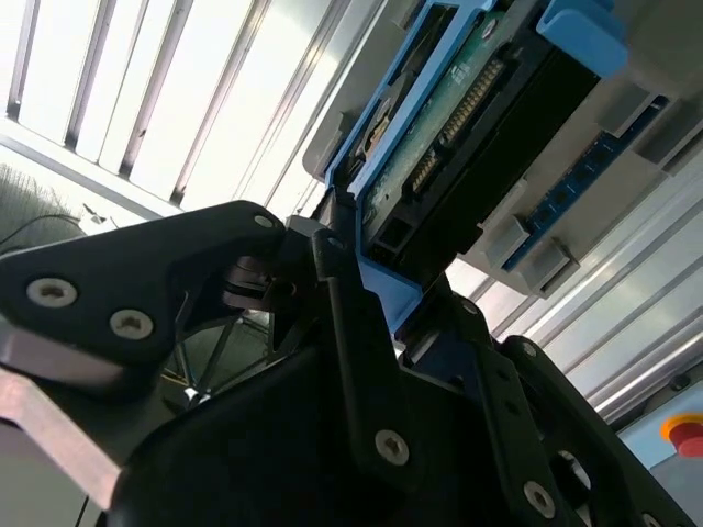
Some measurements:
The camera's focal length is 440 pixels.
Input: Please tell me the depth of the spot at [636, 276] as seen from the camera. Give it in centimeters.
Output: From the lens, the spot at [636, 276] is about 33.6 cm away.
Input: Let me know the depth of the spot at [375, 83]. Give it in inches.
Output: The spot at [375, 83] lies at roughly 10.6 in from the camera.
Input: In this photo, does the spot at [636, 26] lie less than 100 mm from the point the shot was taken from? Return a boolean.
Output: false
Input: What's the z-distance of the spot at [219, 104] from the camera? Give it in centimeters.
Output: Seen from the camera, the spot at [219, 104] lies at a depth of 28.8 cm.
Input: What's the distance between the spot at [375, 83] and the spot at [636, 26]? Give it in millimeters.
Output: The distance of the spot at [375, 83] from the spot at [636, 26] is about 149 mm.
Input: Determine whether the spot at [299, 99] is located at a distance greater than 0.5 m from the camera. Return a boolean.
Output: false
